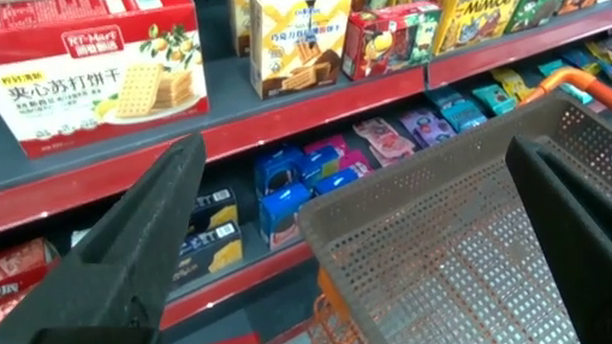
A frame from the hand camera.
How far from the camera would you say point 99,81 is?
approx. 16.5 inches
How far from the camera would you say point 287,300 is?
approx. 48.7 inches
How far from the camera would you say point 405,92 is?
approx. 25.1 inches
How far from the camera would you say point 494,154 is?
approx. 26.2 inches
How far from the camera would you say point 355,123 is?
approx. 44.5 inches
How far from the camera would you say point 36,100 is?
approx. 15.8 inches
